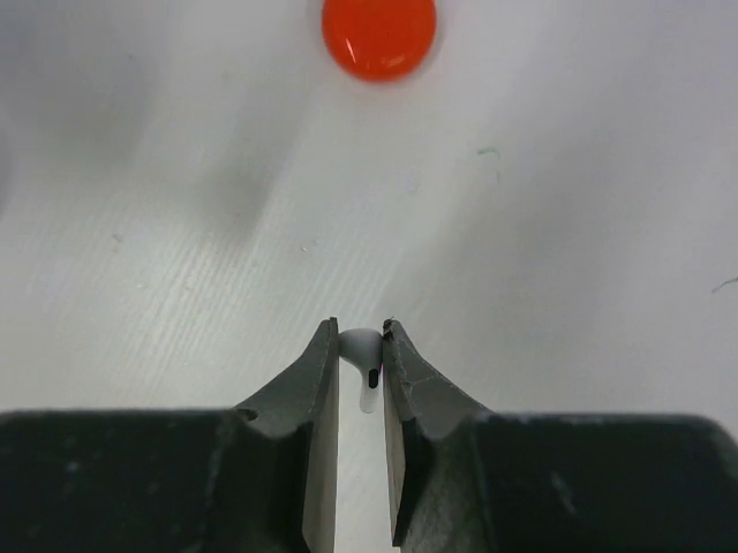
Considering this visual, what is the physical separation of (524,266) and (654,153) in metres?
0.082

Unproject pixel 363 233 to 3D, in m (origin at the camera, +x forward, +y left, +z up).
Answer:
(0.213, 0.002, 0.021)

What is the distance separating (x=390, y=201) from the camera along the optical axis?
0.212 m

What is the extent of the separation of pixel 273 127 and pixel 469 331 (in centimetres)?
13.4

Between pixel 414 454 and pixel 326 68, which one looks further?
pixel 326 68

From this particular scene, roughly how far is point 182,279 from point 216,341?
34mm

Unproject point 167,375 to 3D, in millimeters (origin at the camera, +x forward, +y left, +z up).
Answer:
(216, 97, -47)

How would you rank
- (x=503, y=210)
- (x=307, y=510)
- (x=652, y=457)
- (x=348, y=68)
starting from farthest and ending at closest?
(x=503, y=210) → (x=348, y=68) → (x=307, y=510) → (x=652, y=457)

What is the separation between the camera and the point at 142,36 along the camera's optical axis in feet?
0.660

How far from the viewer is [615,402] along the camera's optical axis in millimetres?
224

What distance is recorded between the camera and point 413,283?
0.216m

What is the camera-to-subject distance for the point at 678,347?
22.3 centimetres

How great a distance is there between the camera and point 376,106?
8.16 inches

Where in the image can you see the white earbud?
(360, 343)

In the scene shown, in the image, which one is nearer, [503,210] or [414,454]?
[414,454]

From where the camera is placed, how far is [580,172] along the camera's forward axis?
0.213 meters

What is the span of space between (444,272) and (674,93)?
0.138 m

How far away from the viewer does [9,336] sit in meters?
0.212
